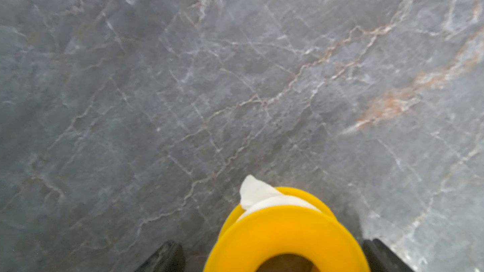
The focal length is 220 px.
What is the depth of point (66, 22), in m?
0.10
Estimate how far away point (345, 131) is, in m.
0.10
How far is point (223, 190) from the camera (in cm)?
9.9
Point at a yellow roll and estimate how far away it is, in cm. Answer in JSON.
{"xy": [285, 229], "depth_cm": 7.6}
